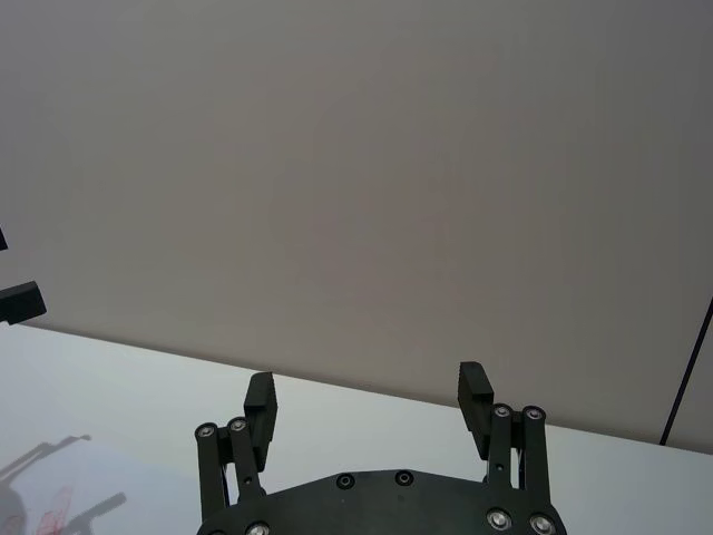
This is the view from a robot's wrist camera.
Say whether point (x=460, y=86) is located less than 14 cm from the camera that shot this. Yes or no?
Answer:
no
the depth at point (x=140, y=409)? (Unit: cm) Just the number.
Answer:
42
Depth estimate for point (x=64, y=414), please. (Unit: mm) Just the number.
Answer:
414
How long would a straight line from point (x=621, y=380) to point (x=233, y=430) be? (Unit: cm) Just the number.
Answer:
37
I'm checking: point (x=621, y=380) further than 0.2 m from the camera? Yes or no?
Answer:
yes
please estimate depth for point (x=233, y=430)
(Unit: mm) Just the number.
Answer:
138
